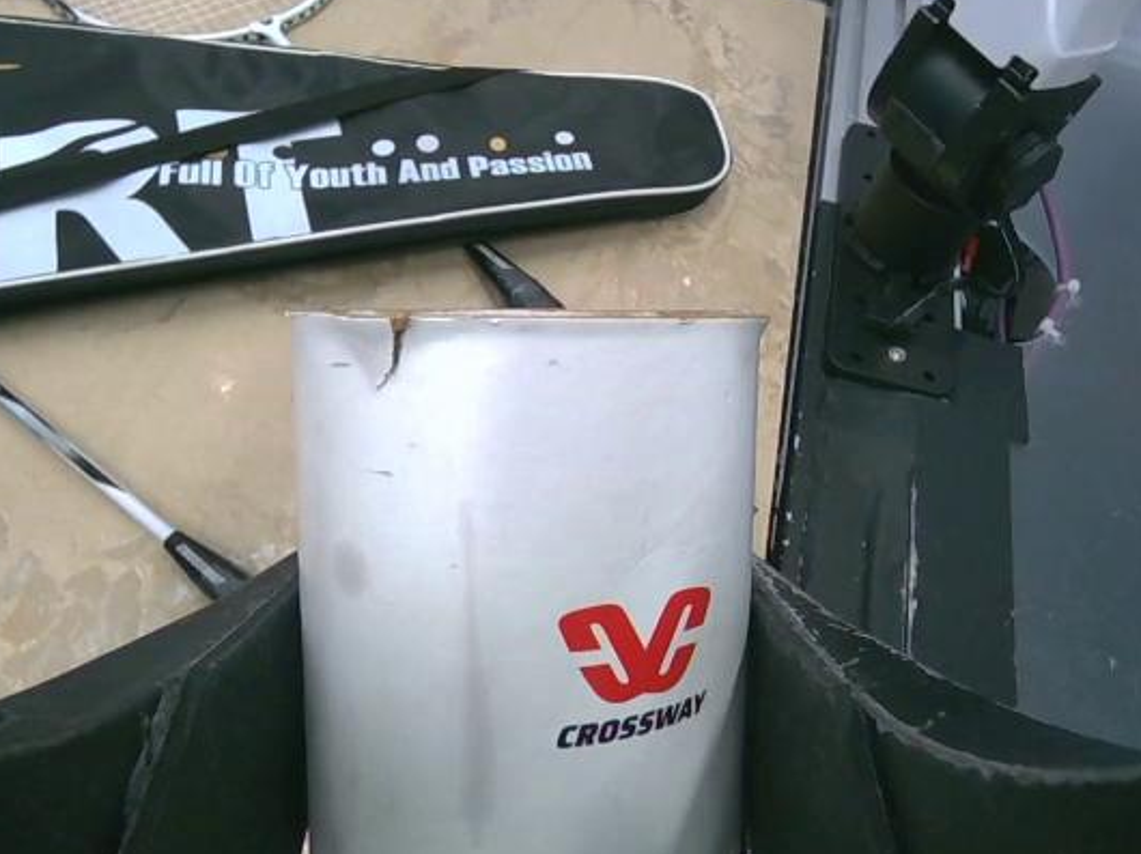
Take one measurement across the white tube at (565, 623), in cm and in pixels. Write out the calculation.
True size ≈ 5.5 cm
Opposite edges: (304, 623), (745, 623)
Apparent size = 745 - 304 = 441 px
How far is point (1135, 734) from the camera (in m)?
0.37
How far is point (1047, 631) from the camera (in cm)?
38.6
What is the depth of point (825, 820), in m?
0.09
